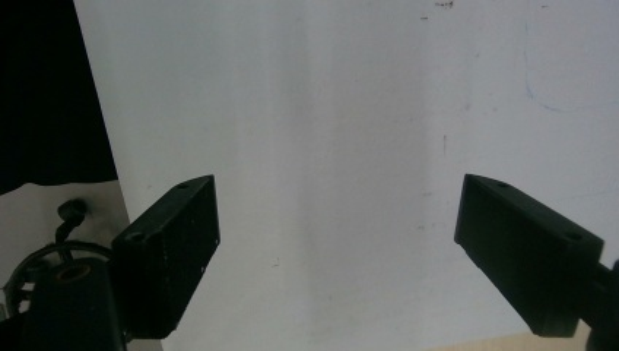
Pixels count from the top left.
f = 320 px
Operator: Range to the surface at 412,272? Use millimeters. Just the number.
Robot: 259
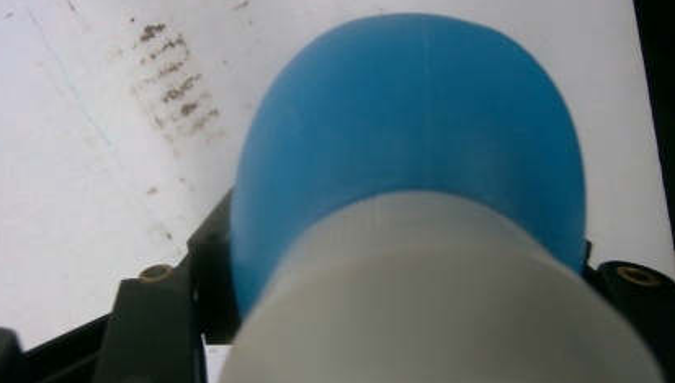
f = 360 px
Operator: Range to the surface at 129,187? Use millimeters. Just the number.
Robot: 227
